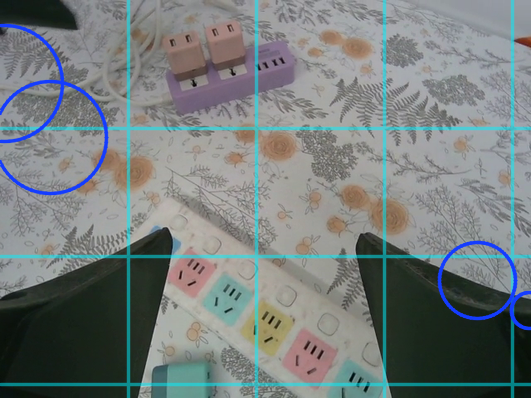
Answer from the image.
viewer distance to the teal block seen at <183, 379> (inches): 10
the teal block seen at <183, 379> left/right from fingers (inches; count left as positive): 3
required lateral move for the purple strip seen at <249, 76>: left
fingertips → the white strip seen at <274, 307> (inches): 6
